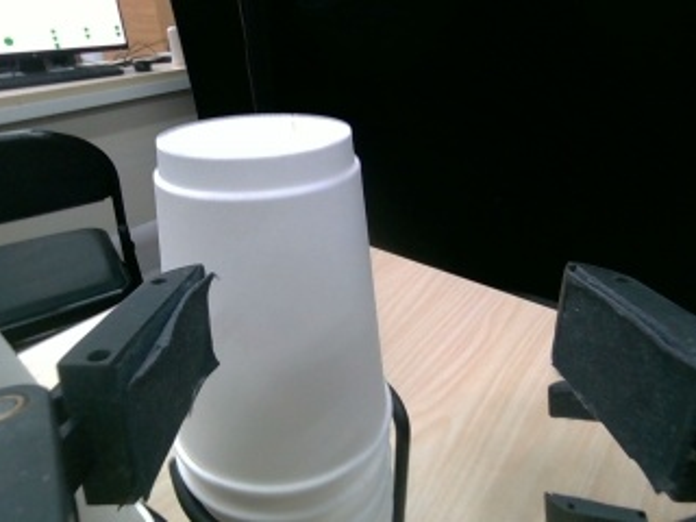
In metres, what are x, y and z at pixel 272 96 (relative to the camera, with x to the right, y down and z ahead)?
(-0.225, -0.491, 1.406)

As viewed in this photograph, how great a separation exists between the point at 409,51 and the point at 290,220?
42.58 inches

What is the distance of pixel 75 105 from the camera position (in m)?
1.38

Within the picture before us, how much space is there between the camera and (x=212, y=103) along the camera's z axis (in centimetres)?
135.3

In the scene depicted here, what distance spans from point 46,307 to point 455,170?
936mm

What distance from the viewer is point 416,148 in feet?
3.82

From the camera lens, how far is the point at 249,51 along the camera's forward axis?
132.1 cm

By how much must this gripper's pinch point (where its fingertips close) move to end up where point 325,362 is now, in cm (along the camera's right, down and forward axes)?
(-1.4, 2.5, 3.8)

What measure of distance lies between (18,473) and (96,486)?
0.066 ft

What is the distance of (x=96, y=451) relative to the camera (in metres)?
0.07

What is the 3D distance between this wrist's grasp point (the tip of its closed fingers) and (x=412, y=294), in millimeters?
409

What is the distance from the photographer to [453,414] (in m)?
0.37

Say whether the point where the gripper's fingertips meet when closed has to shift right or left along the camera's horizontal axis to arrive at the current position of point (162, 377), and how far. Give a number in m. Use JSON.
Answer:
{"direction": "left", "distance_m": 0.037}

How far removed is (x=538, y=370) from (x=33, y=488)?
41.7cm

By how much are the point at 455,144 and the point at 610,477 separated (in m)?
0.88

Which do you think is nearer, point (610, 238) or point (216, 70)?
point (610, 238)

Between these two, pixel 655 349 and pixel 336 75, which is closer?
pixel 655 349

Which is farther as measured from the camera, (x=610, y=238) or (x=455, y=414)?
(x=610, y=238)

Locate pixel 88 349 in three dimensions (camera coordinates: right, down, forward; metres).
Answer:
(-0.038, 0.013, 0.067)

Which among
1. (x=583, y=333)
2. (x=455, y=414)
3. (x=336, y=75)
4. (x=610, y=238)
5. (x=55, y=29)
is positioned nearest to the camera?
(x=583, y=333)

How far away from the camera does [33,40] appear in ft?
4.90

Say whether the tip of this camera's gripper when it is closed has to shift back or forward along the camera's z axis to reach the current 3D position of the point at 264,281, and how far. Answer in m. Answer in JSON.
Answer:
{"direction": "forward", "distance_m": 0.022}

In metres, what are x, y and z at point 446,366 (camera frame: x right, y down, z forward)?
(0.087, 0.093, 0.418)

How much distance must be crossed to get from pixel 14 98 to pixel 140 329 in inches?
60.83

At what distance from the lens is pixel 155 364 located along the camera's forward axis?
0.241 ft

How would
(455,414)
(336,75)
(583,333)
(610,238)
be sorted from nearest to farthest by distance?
1. (583,333)
2. (455,414)
3. (610,238)
4. (336,75)

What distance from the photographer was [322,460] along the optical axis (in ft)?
0.54
